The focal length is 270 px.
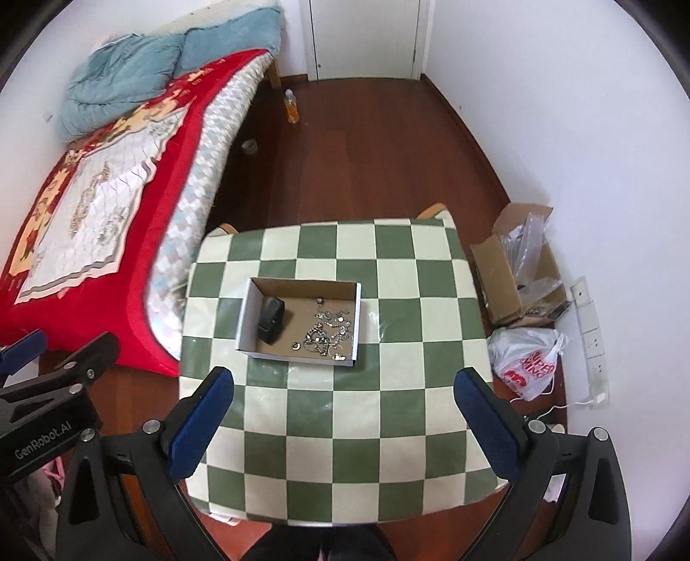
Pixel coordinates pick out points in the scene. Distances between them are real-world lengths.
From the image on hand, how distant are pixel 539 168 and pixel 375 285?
36.05 inches

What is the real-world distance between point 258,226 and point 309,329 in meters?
0.78

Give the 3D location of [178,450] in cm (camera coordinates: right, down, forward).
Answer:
(-5.1, 4.9, 6.0)

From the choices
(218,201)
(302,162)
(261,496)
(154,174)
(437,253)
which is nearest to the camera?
(261,496)

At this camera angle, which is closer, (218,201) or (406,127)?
(218,201)

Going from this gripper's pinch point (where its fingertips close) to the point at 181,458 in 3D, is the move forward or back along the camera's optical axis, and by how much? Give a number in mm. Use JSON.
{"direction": "back", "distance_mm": 68}

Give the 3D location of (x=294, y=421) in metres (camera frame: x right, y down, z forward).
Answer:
(-0.080, 0.210, 0.396)

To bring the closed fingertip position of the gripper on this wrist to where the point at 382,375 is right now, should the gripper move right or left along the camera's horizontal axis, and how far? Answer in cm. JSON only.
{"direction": "right", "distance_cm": 6.4}

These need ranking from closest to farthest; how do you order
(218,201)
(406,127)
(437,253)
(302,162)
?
(437,253)
(218,201)
(302,162)
(406,127)

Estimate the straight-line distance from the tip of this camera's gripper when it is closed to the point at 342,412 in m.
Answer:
0.31

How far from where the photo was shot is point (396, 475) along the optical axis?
1.164 ft

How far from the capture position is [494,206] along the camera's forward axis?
1.12 m

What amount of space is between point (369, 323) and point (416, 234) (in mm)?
212

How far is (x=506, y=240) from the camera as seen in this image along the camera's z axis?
855mm

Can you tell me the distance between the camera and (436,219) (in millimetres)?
538

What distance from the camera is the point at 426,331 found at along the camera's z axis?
44.8 centimetres

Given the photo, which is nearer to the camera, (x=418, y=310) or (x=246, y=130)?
(x=418, y=310)

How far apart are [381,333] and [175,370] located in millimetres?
539

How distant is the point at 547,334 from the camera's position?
26.13 inches

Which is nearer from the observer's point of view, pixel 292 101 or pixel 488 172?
pixel 488 172

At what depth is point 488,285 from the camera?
2.788ft

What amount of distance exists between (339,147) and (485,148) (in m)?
0.81

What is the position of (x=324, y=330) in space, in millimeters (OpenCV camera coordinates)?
(-32, 63, 450)

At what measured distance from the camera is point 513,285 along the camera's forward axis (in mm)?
736

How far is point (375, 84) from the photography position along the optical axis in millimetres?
1620

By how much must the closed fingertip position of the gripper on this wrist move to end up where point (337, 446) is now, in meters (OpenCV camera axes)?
(-0.011, 0.211, 0.249)

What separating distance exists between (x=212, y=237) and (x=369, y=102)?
1.59 meters
